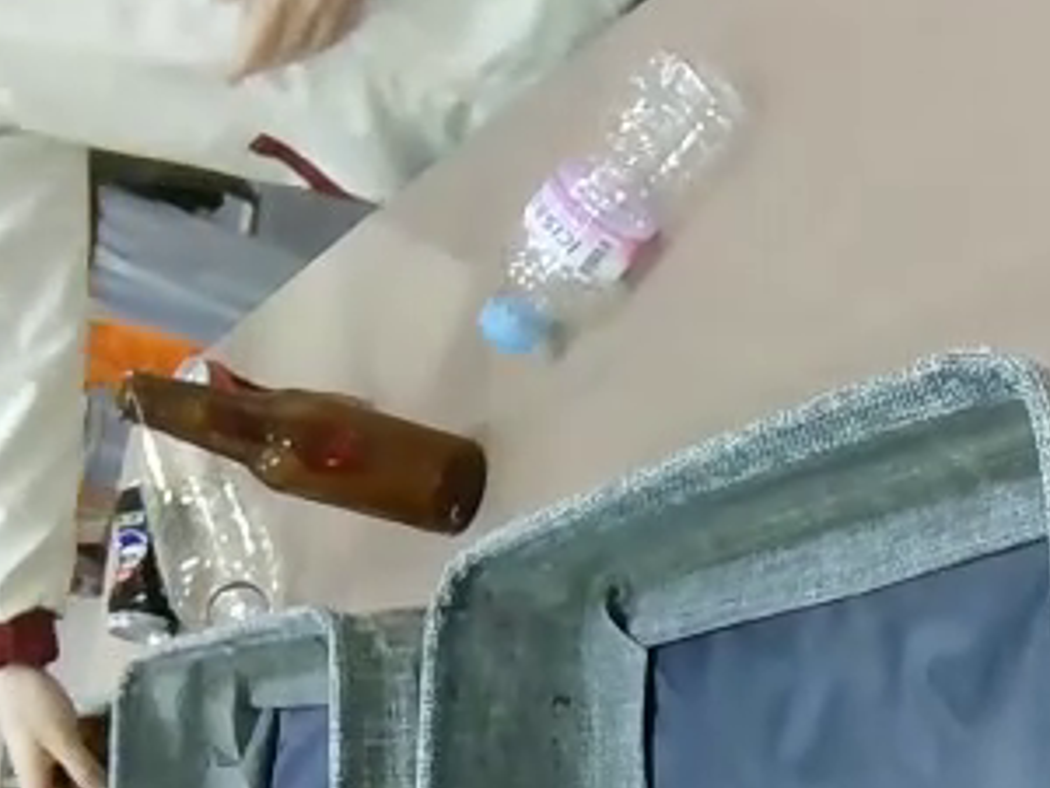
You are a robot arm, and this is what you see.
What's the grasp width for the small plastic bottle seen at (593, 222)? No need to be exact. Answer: 2 inches, roughly.
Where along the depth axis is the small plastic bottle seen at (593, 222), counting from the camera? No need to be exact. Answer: The small plastic bottle seen at (593, 222) sits about 22 inches away.
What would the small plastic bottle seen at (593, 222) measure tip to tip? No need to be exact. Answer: Approximately 7 inches.
